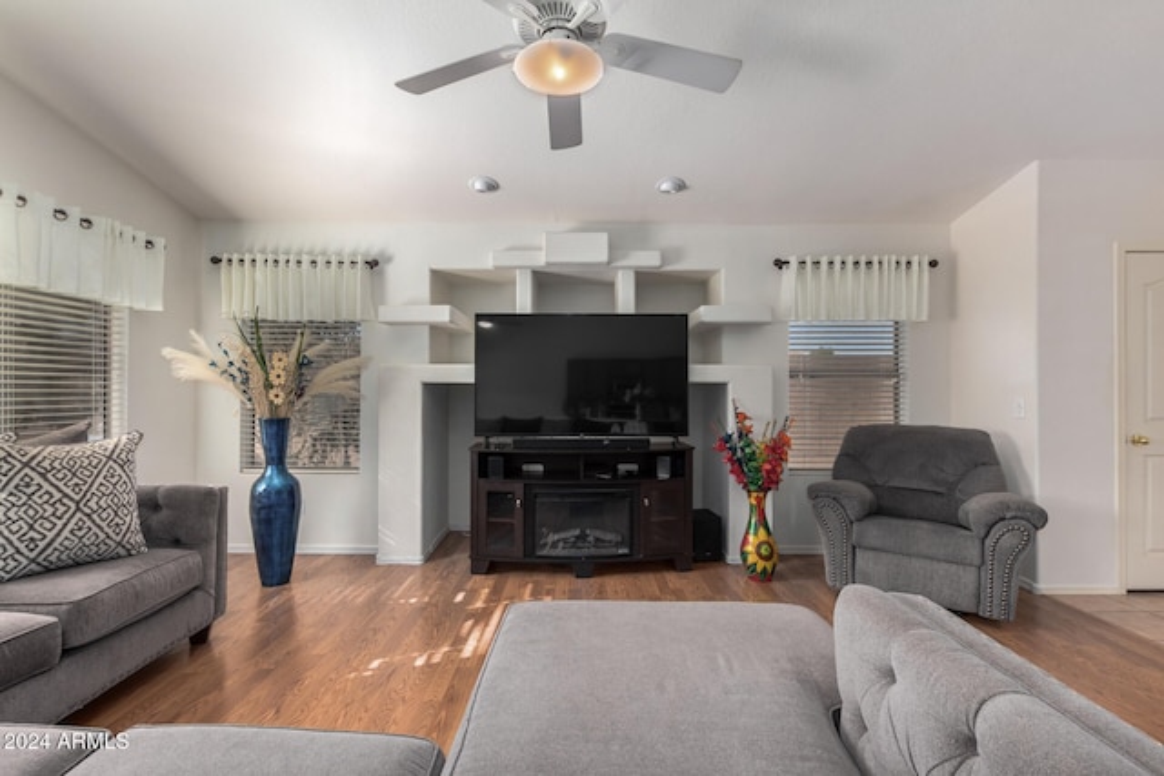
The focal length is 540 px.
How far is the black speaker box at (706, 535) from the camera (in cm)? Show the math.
Edge pixels: (707, 508), (708, 562)
Actual span: about 35.7 cm
Apparent span = sqrt((708 - 707)^2 + (562 - 508)^2) = 54 px
Distance from the camera = focal length * actual span / apparent span = 540 * 35.7 / 54 = 357.0 cm
